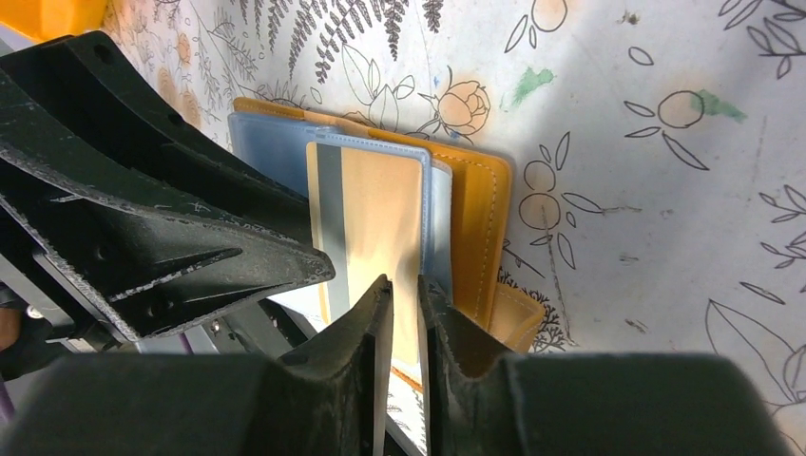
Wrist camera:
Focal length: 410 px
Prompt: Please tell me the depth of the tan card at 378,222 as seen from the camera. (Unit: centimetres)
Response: 14.8

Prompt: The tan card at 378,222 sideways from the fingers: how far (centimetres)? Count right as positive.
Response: -0.9

